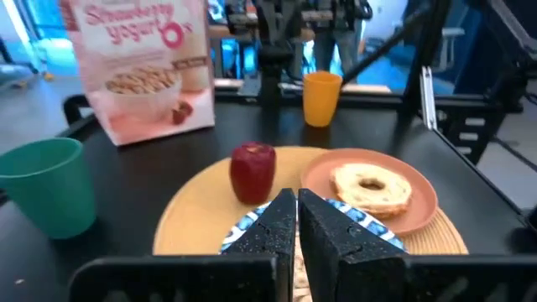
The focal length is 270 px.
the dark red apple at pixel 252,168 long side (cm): 8
